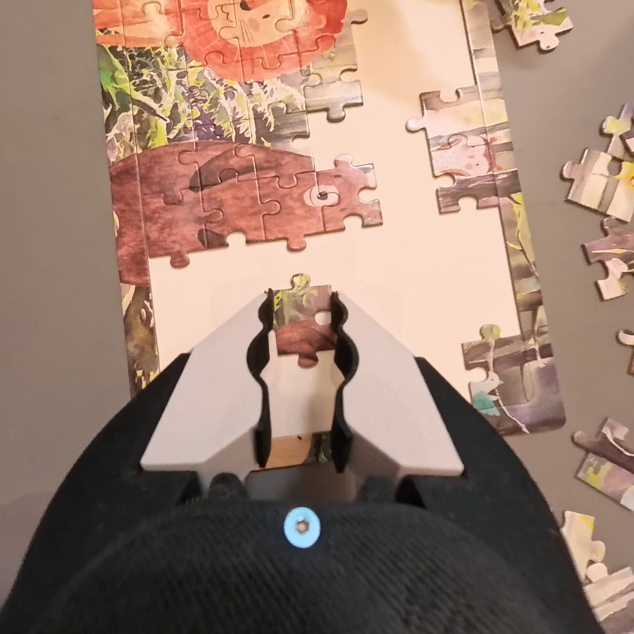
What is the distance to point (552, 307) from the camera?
161mm

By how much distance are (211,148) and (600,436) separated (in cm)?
25.1

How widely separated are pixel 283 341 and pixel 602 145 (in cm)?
20.2

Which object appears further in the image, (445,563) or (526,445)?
(526,445)

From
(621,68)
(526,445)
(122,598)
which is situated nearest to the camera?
(122,598)

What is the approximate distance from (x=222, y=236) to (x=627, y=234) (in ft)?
0.699

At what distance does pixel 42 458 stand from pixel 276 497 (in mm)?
120

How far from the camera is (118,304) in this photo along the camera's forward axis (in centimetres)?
15.2

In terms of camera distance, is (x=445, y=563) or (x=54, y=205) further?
(x=54, y=205)

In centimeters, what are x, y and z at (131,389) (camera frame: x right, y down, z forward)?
(-9.6, 3.7, 14.9)

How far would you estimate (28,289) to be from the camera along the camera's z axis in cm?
15.1

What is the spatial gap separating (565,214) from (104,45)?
0.883 ft

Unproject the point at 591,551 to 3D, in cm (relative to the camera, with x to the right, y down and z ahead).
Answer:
(13.3, 11.5, 15.1)

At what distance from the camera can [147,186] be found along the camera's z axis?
0.158 metres

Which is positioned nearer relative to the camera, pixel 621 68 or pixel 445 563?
pixel 445 563

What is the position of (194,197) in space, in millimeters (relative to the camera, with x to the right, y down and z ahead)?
(-67, -64, 159)

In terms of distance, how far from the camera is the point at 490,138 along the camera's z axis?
168 millimetres

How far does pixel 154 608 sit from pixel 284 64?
8.71 inches

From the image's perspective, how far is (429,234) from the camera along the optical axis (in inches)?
6.40

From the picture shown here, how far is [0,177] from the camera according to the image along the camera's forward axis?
0.509ft

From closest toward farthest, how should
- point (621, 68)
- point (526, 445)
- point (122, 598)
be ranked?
1. point (122, 598)
2. point (526, 445)
3. point (621, 68)

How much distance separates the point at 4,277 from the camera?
0.495ft

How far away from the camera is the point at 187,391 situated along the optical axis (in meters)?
0.078
